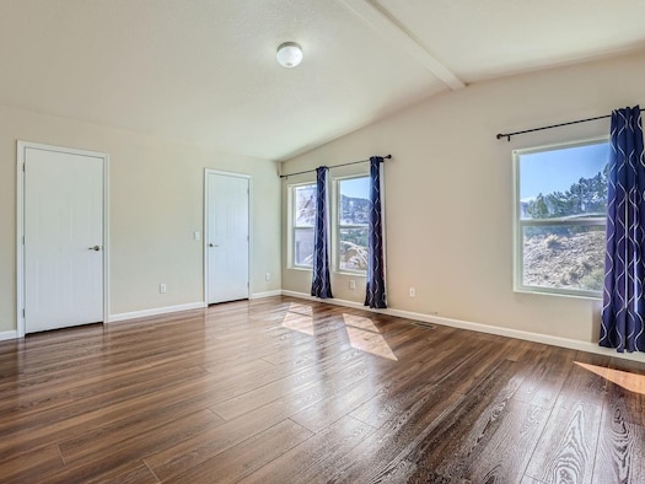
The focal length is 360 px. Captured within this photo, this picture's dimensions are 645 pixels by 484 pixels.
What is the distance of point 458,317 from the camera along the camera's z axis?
425 cm

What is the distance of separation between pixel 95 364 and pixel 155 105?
2.70 metres

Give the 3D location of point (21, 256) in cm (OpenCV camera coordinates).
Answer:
(-318, 15, 359)

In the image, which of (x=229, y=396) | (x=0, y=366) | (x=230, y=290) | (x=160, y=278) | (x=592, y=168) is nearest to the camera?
(x=229, y=396)

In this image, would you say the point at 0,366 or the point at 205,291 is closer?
the point at 0,366

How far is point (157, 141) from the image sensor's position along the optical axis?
4638 millimetres

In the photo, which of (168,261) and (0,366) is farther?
(168,261)

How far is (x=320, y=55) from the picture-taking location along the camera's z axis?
3.31 metres

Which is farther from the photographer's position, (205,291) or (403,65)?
(205,291)

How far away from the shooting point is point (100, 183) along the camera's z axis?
13.6 ft

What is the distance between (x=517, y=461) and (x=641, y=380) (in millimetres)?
1753

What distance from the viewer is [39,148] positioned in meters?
3.70

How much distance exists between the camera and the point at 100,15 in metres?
2.49

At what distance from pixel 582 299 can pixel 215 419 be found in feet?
11.2

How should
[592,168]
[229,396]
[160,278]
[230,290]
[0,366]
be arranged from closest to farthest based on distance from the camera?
[229,396], [0,366], [592,168], [160,278], [230,290]

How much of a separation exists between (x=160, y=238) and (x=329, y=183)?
2.60m

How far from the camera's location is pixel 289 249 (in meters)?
6.24

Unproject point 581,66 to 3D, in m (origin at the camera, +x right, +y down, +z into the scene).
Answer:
(2.41, -1.64, 3.45)

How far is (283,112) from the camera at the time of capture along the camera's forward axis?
14.3ft

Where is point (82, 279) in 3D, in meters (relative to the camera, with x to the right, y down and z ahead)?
(-2.82, 0.44, 4.04)

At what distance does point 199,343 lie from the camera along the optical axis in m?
3.51

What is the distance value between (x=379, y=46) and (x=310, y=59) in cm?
64

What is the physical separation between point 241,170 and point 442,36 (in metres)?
3.48
